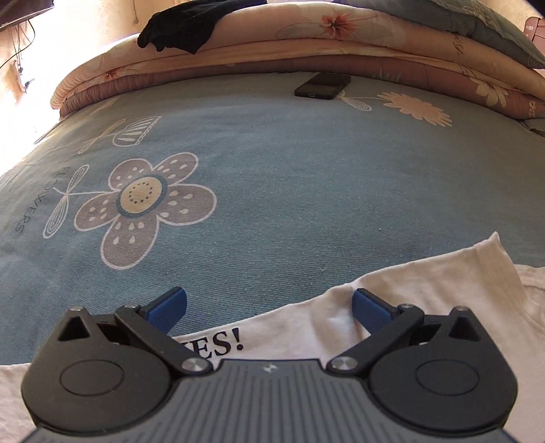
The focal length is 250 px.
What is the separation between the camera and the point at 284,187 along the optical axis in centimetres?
23.2

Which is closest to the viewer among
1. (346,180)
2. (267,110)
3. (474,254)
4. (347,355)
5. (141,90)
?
(347,355)

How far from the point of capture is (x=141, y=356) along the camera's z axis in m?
0.06

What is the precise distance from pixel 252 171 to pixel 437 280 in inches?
7.75

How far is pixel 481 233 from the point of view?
0.18 m

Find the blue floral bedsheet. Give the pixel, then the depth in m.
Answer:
(306, 177), 0.240 m

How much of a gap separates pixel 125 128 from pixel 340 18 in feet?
1.72

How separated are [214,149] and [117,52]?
0.60 metres

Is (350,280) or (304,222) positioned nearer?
(350,280)

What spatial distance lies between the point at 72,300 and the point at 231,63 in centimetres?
61.4

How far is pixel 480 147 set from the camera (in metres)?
0.29

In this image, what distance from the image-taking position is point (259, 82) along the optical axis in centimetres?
48.5

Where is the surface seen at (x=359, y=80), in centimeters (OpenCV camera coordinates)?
(20.7, -34.2, 48.6)

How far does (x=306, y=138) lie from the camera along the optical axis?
294mm

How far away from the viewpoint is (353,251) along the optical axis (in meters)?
0.18

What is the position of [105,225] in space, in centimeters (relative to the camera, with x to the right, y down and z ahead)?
(-16.6, -0.4, 21.9)

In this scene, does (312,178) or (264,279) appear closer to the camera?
(264,279)

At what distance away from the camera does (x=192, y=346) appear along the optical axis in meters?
0.14
